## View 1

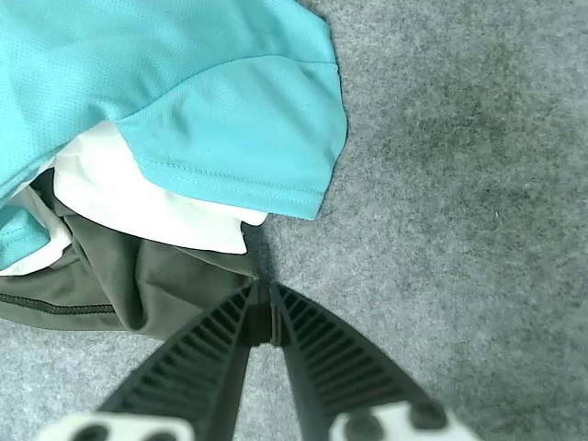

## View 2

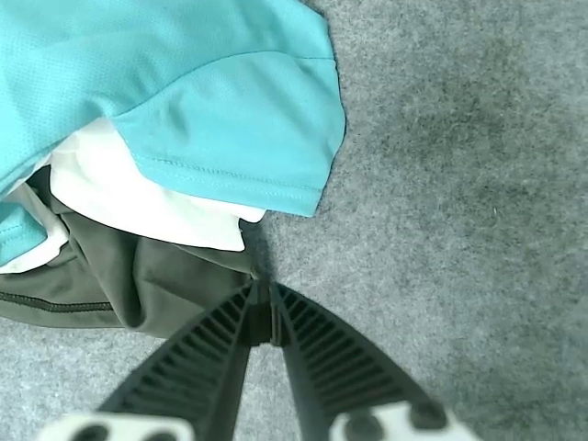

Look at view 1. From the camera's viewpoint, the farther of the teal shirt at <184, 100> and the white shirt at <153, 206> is the white shirt.
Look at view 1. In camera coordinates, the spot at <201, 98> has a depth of 19 centimeters.
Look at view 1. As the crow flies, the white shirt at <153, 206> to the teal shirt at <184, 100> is 6 centimeters.
